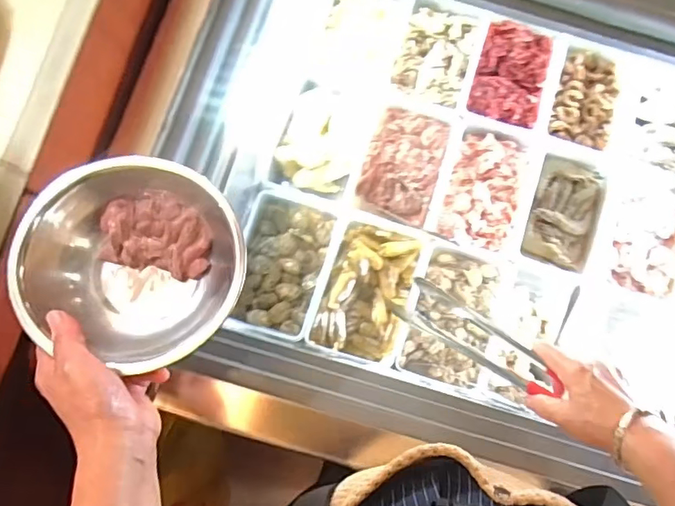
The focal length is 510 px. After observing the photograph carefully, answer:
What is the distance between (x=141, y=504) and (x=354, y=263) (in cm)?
40.1

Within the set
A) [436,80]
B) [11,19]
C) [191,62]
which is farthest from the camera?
[436,80]

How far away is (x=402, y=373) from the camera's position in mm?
654

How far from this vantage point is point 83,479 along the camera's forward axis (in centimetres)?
36.1

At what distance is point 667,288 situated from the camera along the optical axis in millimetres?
674

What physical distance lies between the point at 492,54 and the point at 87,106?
558 mm

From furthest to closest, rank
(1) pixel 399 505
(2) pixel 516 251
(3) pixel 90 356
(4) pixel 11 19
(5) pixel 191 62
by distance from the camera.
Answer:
(2) pixel 516 251
(5) pixel 191 62
(4) pixel 11 19
(3) pixel 90 356
(1) pixel 399 505

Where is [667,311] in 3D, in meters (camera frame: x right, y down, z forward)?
(0.499, 0.088, 0.704)

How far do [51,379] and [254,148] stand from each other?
1.394ft

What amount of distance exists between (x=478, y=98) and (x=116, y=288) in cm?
55.5

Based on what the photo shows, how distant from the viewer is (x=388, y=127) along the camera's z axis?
2.527 ft

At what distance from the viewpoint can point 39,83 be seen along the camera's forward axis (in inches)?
17.77

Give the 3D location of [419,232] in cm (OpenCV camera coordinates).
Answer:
(11.8, -2.9, 70.4)

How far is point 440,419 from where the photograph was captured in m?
0.505

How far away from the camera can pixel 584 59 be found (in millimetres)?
775

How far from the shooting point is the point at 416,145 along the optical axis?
0.761m

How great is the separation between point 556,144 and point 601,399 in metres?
0.456

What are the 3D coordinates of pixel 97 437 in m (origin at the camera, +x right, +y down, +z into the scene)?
(-0.160, 0.126, 0.370)

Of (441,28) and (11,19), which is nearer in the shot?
(11,19)

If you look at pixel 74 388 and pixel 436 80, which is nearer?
pixel 74 388

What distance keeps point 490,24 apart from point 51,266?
66.6 centimetres

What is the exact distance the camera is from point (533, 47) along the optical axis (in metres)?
0.761
